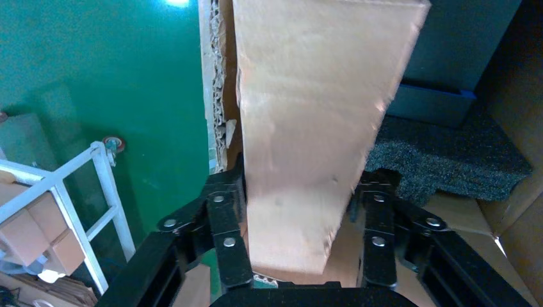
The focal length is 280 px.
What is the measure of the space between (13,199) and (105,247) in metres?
0.981

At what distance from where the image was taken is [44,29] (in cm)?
121.5

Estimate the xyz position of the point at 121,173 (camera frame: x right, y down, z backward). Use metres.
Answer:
(-0.889, 0.099, -1.634)

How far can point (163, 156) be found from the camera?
4.812 feet

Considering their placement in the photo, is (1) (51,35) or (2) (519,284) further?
(1) (51,35)

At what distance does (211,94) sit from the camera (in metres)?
0.146

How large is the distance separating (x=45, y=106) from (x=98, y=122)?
0.321m

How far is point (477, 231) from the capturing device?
33.4 centimetres

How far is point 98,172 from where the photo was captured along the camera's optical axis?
1.356m

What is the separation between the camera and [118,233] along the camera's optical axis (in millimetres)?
1701

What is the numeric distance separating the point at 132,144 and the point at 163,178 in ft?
0.808

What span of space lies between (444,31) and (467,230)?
0.242 m

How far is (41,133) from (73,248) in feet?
2.730

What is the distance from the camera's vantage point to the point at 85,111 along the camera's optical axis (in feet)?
4.690

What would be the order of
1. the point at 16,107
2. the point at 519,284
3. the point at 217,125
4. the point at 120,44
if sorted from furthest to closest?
the point at 16,107
the point at 120,44
the point at 519,284
the point at 217,125

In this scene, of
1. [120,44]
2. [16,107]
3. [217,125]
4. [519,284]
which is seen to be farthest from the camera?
[16,107]

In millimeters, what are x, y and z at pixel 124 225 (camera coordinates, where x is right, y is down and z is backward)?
(-883, 411, -1657)

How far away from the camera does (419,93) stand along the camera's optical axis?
0.354m

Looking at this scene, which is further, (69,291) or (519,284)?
(69,291)

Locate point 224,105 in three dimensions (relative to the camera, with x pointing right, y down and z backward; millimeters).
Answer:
(-26, -28, -150)

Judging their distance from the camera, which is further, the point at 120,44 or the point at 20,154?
the point at 20,154

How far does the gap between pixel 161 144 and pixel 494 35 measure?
4.525ft

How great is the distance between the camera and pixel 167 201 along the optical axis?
5.512 feet
